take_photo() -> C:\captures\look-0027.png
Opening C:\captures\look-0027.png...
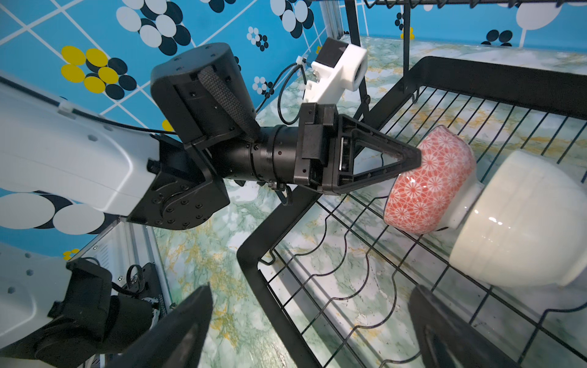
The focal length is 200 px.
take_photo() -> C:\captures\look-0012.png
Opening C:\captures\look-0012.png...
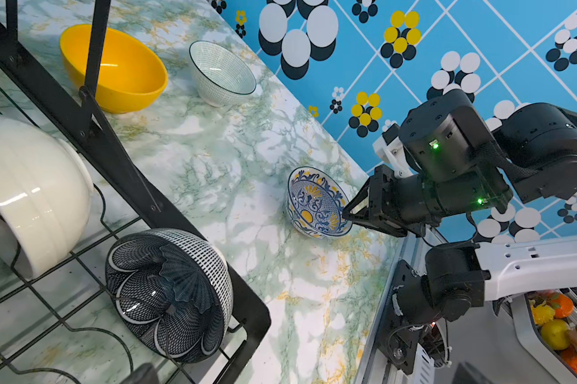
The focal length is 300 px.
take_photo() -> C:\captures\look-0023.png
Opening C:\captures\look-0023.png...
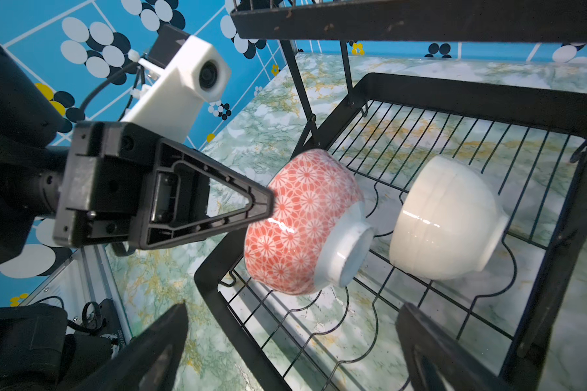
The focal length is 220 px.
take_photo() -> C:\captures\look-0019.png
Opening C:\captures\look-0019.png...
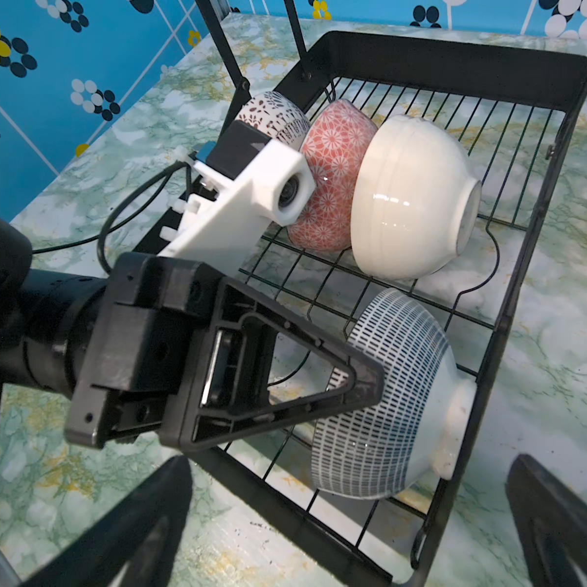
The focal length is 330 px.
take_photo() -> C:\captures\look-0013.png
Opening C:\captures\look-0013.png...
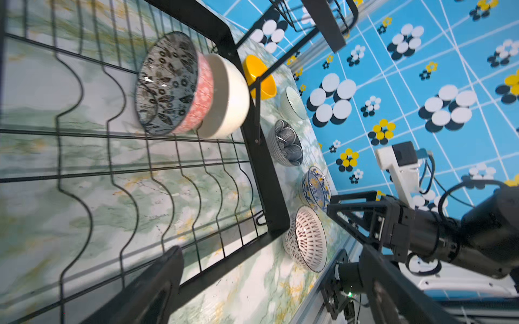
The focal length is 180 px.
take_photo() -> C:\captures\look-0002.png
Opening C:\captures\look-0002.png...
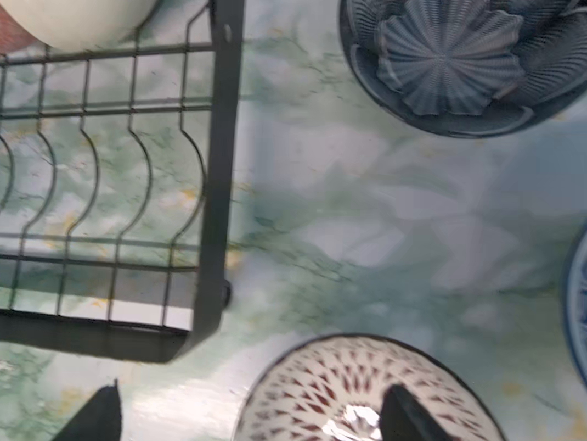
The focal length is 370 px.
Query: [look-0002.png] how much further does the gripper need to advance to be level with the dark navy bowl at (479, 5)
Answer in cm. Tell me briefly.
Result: 15.5 centimeters from the fingertips.
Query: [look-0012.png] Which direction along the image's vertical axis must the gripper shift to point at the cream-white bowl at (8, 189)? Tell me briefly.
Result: Up.
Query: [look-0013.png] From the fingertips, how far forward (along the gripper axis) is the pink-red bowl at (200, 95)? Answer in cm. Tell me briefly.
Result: Around 14.2 centimeters forward.
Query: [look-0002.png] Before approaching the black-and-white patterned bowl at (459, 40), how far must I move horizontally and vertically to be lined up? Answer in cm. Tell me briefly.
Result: It needs 11.6 centimeters right and 7.0 centimeters up.
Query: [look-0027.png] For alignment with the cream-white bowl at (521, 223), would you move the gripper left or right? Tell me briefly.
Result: The answer is right.
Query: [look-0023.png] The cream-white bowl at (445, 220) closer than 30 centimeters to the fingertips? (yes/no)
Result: Yes.
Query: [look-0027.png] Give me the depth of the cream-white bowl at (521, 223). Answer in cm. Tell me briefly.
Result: Approximately 14.3 centimeters.
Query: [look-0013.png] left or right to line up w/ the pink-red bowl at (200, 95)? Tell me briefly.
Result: The pink-red bowl at (200, 95)? left.
